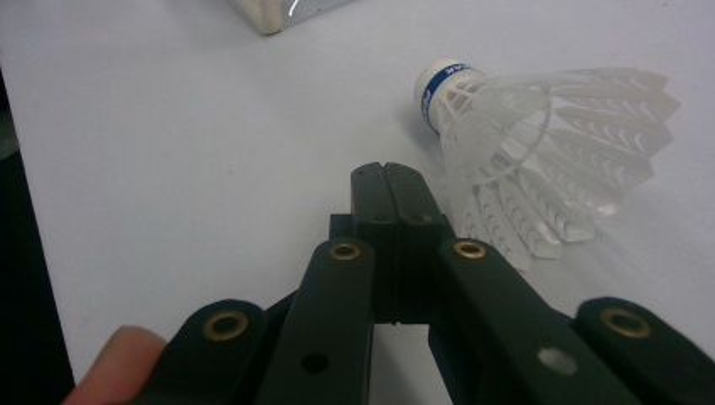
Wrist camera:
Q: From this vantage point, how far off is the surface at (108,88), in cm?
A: 17.7 cm.
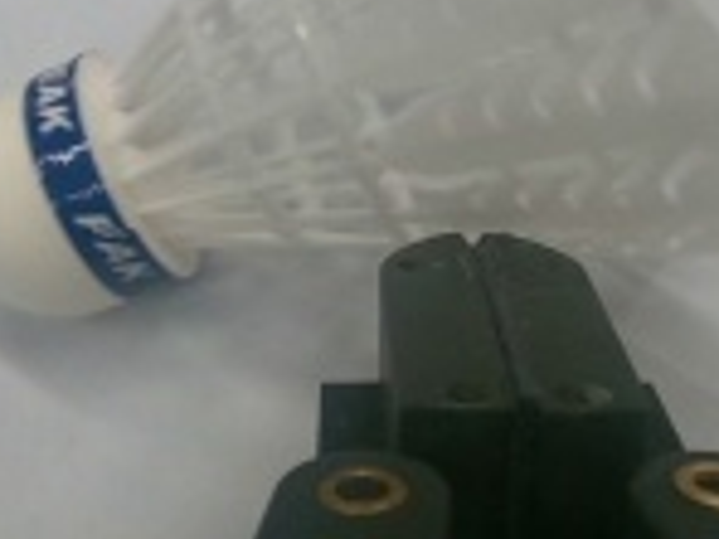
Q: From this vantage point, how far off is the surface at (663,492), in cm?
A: 7.2 cm.
